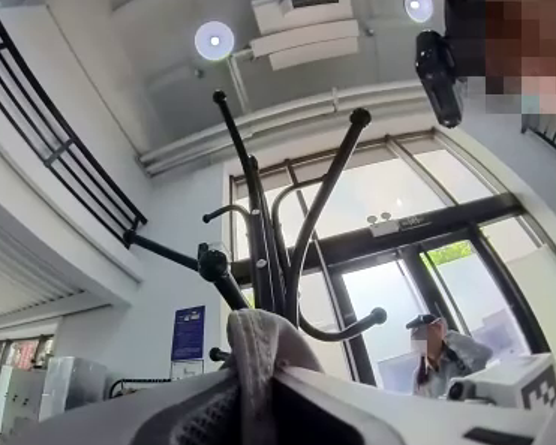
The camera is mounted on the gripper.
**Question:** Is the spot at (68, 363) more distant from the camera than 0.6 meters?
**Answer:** yes

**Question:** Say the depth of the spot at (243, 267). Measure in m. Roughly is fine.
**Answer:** around 2.2 meters

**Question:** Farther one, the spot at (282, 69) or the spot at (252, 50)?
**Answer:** the spot at (282, 69)

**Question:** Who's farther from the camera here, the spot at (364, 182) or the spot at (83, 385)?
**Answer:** the spot at (364, 182)

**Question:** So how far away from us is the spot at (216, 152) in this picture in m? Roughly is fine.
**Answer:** around 3.3 meters

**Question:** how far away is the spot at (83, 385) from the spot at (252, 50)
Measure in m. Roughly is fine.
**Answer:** around 4.2 meters

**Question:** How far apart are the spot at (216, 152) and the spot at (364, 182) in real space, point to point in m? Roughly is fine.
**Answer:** around 2.2 meters

